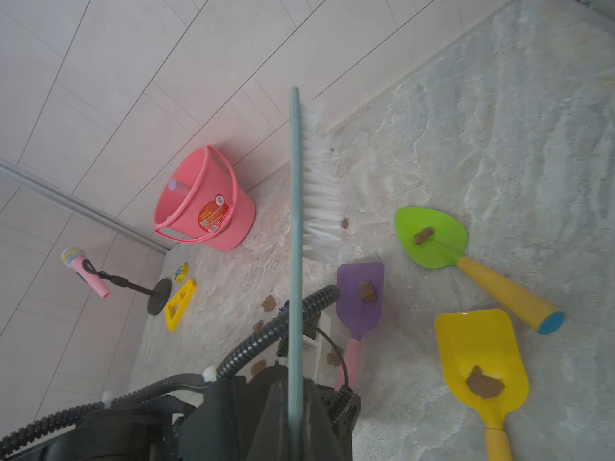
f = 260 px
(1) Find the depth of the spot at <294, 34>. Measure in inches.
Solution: 20.5
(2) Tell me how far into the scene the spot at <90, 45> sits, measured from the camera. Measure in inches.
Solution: 19.2
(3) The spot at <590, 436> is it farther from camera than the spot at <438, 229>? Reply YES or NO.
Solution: NO.
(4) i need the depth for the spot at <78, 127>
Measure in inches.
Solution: 23.5
